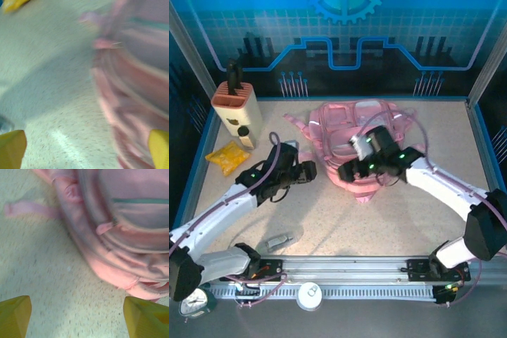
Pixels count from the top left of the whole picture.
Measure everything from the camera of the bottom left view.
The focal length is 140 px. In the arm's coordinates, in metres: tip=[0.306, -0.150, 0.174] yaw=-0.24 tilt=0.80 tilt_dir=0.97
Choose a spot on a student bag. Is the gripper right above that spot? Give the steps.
Student bag: at (138, 221)
Spot straight below the gripper: (46, 295)
Offset right in the picture ≈ 0.119 m
Offset up in the picture ≈ 0.110 m
Picture right, in the arm's axes = (cos(yaw), sin(yaw)) = (cos(-0.24), sin(-0.24)) = (0.971, -0.238)
Picture up, in the arm's axes = (-sin(yaw), cos(yaw)) = (0.238, 0.971)
Move = offset right × picture right + offset up × picture up = 0.119 × (0.971, -0.238) + 0.110 × (0.238, 0.971) = (0.142, 0.078) m
New position = tip + move = (0.306, -0.150) + (0.142, 0.078) = (0.448, -0.072) m
Distance to move = √(0.142² + 0.078²) = 0.162 m
Lined up (within 0.02 m)? 0.162 ≥ 0.02, so no
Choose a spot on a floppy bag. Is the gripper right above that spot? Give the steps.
Floppy bag: at (131, 221)
Spot straight below the gripper: (46, 295)
Offset right in the picture ≈ 0.107 m
Offset up in the picture ≈ 0.107 m
Picture right, in the arm's axes = (cos(yaw), sin(yaw)) = (cos(-0.24), sin(-0.24)) = (0.971, -0.238)
Picture up, in the arm's axes = (-sin(yaw), cos(yaw)) = (0.238, 0.971)
Move = offset right × picture right + offset up × picture up = 0.107 × (0.971, -0.238) + 0.107 × (0.238, 0.971) = (0.129, 0.078) m
New position = tip + move = (0.306, -0.150) + (0.129, 0.078) = (0.435, -0.072) m
Distance to move = √(0.129² + 0.078²) = 0.151 m
Lined up (within 0.02 m)? 0.151 ≥ 0.02, so no
